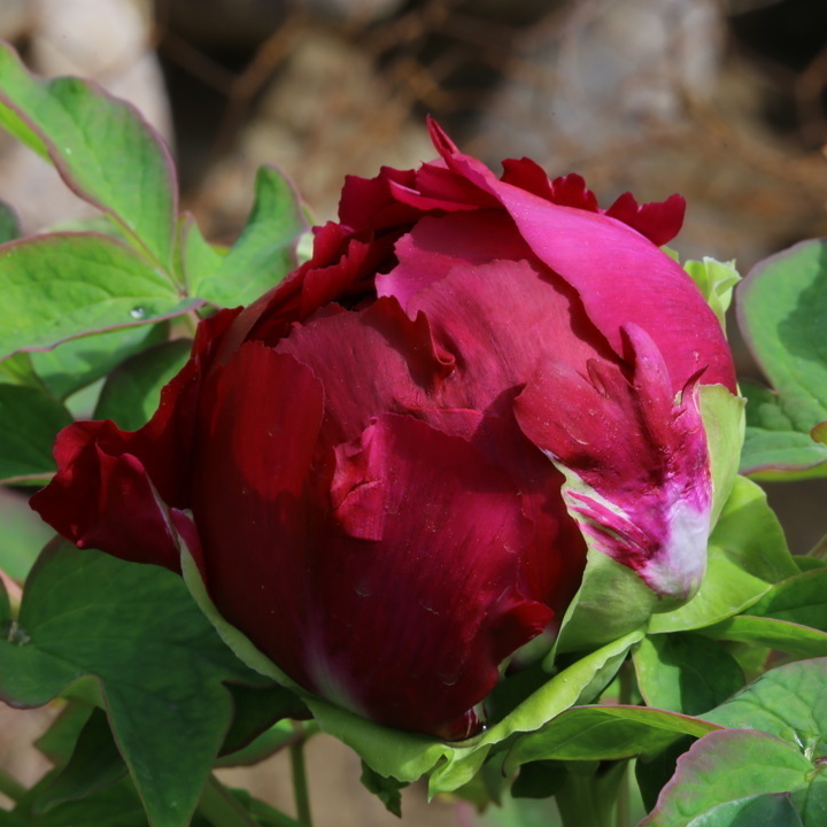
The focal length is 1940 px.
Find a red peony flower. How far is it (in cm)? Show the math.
Location: (423, 437)
Opposite edges: (92, 547), (698, 299)
Span in the image = √((698 − 92)² + (547 − 299)²) = 655 px
Real span ≈ 7.4 cm
Depth = focal length × real span ÷ span in the image = 1940 × 7.4 ÷ 655 = 21.9 cm
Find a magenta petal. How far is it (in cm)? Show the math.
Location: (410, 588)
Opposite edges: (404, 726), (443, 434)
Span in the image = √((443 − 404)² + (726 − 434)²) = 295 px
Real span ≈ 3.3 cm
Depth = focal length × real span ÷ span in the image = 1940 × 3.3 ÷ 295 = 21.7 cm
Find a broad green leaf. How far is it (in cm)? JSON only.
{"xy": [5, 312], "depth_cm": 27.0}
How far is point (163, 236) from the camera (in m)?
0.29
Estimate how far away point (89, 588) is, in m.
0.25
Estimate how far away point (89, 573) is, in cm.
25.5
